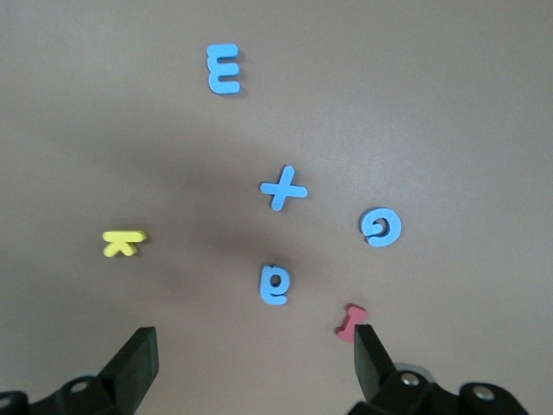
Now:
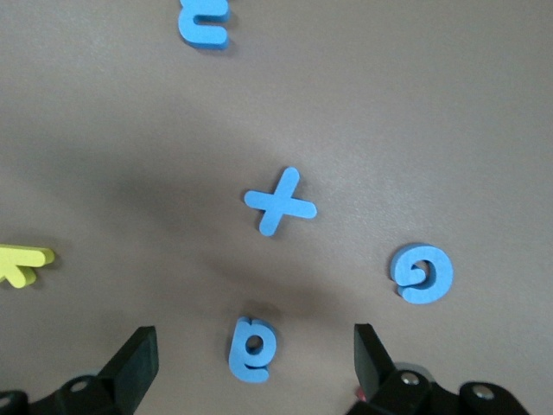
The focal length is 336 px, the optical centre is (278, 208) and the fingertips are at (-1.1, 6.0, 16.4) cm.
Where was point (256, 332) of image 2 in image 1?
[276, 272]
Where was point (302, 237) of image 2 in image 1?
[300, 210]
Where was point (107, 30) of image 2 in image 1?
[163, 89]
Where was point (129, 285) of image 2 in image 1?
[193, 250]
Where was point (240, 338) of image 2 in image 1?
[266, 277]
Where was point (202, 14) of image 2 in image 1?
[223, 74]
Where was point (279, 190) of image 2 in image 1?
[282, 181]
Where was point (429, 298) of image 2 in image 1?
[386, 242]
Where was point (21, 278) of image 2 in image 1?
[129, 250]
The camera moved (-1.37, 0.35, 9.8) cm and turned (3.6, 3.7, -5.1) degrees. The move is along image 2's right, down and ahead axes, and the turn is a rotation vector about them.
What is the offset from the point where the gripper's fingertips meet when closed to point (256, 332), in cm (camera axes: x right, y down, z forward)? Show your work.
Match in image 1: (276, 272)
Lens distortion: small
Corrected for the turn = (276, 272) rotated by (-3.6, -3.7, 5.1) degrees = (247, 293)
Shift in y = 293 - 332 = -39 px
Pixels from centre = 293 - 208 = 85 px
Depth = (focal length * move down - pixels from centre * move ahead) / shift = (336 * 0.35 - 85 * 9.8) / (-39) = (117.6 - 833) / (-39) = -715.4 / (-39) = 18.3 cm
Right of the camera = (x - centre x) * depth / focal length = (256 - 278) * 18.3 / 336 = -1.2 cm
Down from the camera = (y - centre y) * depth / focal length = (332 - 208) * 18.3 / 336 = 6.8 cm
From the fingertips = (right, down, depth) - fingertips = (-1.2, 6.8, 18.3) - (-1.1, 6.0, 16.4) = (-0.1, 0.8, 1.9) cm
If I closed now, would that point be between the fingertips? no
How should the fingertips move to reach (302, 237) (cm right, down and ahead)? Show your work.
Match in image 1: (300, 210)
Lens distortion: small
Corrected for the turn = (300, 210) rotated by (-3.6, -3.7, 5.1) degrees = (277, 232)
Shift in x = 277 - 302 = -25 px
Pixels from centre = 277 - 278 = -1 px
Depth = (focal length * move right - pixels from centre * move ahead) / shift = (336 * (-1.37) - (-1) * 9.8) / (-25) = (-460.32 - (-9.8)) / (-25) = -450.52 / (-25) = 18.0 cm
Right of the camera = (x - centre x) * depth / focal length = (302 - 278) * 18.0 / 336 = 1.3 cm
Down from the camera = (y - centre y) * depth / focal length = (237 - 208) * 18.0 / 336 = 1.6 cm
From the fingertips = (right, down, depth) - fingertips = (1.3, 1.6, 18.0) - (-1.1, 6.0, 16.4) = (2.4, -4.4, 1.6) cm
If I closed now, would that point be between the fingertips? no
